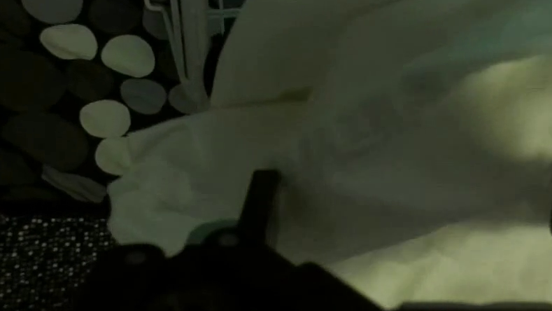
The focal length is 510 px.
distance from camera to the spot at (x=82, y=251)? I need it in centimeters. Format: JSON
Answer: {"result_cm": 59.3}
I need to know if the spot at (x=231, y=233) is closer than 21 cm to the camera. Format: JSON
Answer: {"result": true}
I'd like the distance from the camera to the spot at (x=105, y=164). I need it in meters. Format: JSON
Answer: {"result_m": 0.634}
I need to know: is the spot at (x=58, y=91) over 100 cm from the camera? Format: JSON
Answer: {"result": false}
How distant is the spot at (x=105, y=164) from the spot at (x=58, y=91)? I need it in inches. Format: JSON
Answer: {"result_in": 4.0}
